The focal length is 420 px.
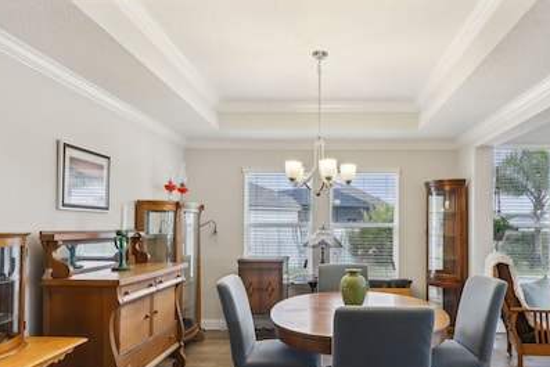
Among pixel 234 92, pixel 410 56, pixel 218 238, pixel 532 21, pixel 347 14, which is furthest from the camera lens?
pixel 218 238

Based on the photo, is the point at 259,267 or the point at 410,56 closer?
the point at 410,56

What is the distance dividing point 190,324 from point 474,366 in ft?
9.88

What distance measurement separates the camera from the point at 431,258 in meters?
5.04

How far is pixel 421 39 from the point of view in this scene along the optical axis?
10.3ft

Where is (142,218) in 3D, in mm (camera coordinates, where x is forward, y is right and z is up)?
(4292, -1282, -354)

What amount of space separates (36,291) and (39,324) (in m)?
0.23

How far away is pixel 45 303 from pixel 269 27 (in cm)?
238

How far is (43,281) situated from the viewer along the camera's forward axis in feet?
9.31

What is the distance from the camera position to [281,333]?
2426 millimetres

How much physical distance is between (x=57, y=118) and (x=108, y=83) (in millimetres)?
475

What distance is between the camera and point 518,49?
255cm

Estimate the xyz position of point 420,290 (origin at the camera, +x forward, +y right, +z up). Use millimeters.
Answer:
(5204, 1876, -1376)

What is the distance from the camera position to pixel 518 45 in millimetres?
2490

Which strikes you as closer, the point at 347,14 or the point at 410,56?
the point at 347,14

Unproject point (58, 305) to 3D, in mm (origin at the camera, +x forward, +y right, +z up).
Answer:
(2849, -1385, -799)

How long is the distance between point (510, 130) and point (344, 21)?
2.10 meters

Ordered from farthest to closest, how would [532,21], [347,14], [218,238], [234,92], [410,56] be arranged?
[218,238], [234,92], [410,56], [347,14], [532,21]

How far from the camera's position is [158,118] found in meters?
4.51

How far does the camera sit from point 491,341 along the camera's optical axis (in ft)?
8.16

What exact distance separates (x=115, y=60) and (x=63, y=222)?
3.98 ft

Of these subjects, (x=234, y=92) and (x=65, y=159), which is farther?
(x=234, y=92)

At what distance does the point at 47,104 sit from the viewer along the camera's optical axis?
3074 millimetres
